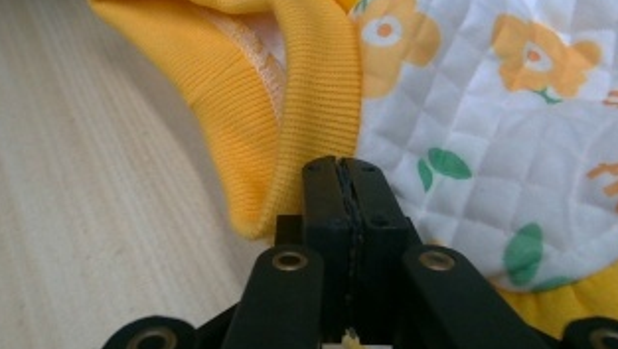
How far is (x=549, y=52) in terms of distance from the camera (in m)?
0.117

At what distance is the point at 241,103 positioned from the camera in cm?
10.4

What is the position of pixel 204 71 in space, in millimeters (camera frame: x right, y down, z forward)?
(-26, -26, 107)

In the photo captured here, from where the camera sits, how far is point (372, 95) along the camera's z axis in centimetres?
9.8

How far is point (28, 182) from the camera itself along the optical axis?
0.139 metres

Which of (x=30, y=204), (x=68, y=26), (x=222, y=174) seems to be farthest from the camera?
(x=68, y=26)

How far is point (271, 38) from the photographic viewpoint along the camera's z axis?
110 millimetres

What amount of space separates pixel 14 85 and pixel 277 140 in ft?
0.401

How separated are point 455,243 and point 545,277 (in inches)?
0.73

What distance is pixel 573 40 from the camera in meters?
0.120

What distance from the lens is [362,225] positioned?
2.98 inches

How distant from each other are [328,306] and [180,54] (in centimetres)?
7.5

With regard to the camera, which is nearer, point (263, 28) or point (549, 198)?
point (549, 198)

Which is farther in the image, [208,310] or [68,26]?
[68,26]

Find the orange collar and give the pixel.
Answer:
(279, 77)

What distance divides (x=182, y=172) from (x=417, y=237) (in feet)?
0.279

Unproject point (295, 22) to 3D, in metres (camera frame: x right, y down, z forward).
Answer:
(-0.003, -0.034, 0.096)

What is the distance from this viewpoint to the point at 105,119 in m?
0.147
